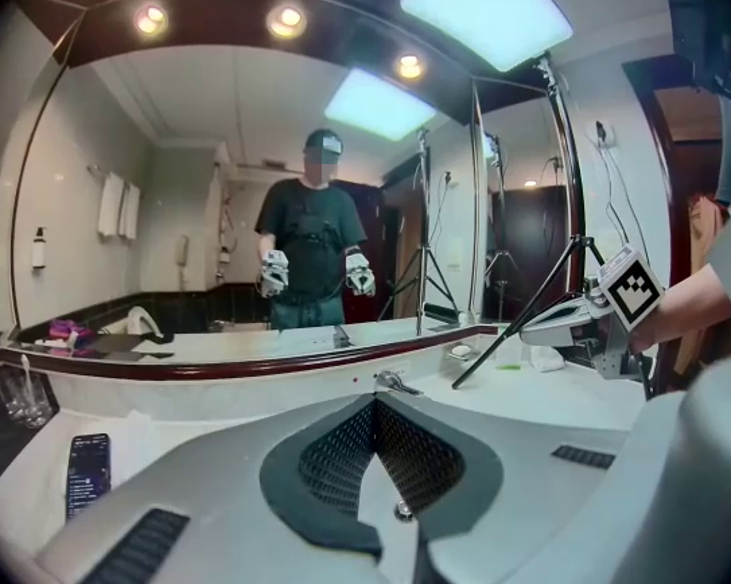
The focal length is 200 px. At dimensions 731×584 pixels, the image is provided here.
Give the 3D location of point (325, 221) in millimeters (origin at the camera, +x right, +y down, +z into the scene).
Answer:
(-196, -341, 943)

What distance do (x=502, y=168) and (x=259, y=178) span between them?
218.0 centimetres

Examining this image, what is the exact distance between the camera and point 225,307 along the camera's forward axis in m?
1.932

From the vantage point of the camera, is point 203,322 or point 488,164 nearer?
point 488,164

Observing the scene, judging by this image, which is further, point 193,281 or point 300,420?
point 193,281

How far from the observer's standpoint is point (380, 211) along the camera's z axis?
1945 millimetres

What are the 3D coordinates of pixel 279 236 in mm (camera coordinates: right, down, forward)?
(-407, -263, 905)

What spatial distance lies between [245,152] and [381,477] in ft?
7.484

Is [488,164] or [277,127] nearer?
[488,164]

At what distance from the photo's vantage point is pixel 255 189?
73.53 inches

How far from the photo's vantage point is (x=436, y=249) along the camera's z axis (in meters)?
1.131

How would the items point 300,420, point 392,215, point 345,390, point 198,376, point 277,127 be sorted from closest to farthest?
point 300,420 < point 198,376 < point 345,390 < point 277,127 < point 392,215

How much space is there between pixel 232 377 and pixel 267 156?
2.057m

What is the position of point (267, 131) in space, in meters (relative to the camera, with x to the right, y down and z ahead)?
(-0.810, -1.308, 1.310)

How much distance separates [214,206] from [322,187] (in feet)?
4.153

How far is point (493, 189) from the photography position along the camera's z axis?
2.769 ft

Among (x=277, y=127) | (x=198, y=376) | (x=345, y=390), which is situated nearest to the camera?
(x=198, y=376)

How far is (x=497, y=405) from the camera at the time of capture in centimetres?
40.4

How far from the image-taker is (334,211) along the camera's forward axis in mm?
964

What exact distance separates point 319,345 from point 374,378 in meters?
0.389

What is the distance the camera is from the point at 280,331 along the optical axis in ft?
3.043

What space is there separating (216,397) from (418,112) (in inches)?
45.99

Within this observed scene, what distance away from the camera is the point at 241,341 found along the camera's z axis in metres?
0.774
